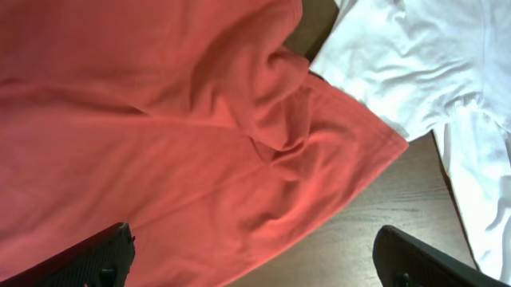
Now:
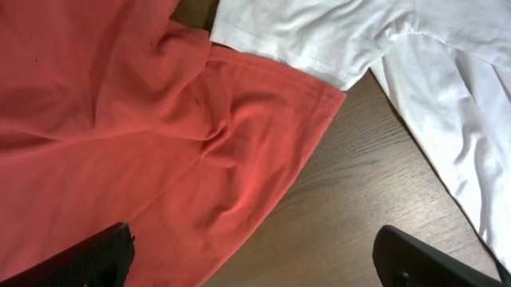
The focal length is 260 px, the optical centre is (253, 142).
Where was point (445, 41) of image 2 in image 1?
[501, 123]
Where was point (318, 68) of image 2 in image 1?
[391, 116]
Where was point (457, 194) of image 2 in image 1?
[479, 260]
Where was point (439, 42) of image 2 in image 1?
[496, 123]
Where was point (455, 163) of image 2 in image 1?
[486, 231]
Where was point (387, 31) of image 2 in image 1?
[456, 102]
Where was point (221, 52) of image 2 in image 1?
[313, 80]
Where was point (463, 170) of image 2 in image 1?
[491, 239]
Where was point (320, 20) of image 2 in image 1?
[404, 78]
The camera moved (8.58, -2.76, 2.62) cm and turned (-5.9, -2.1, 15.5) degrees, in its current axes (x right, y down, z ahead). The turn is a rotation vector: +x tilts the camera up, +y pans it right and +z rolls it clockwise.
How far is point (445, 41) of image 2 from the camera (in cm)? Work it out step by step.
In image 1: (501, 123)
Lens distortion: small
With the camera's turn undone = (501, 123) rotated by (5.9, 2.1, -15.5) degrees = (508, 23)
Disparity in x = 508 − 445 = 63 px
Pixels from centre = 508 − 253 = 255 px
Depth = (focal length × move right − pixels from centre × move ahead) / disparity = (260 × 8.58 − 255 × 2.62) / 63 = (2230.8 − 668.1) / 63 = 1562.7 / 63 = 24.8 cm
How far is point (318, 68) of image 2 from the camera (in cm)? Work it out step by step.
In image 1: (391, 116)
Lens distortion: small
With the camera's turn undone = (391, 116) rotated by (5.9, 2.1, -15.5) degrees = (391, 49)
Disparity in x = 391 − 318 = 73 px
Pixels from centre = 391 − 253 = 138 px
Depth = (focal length × move right − pixels from centre × move ahead) / disparity = (260 × 8.58 − 138 × 2.62) / 73 = (2230.8 − 361.56) / 73 = 1869.24 / 73 = 25.6 cm
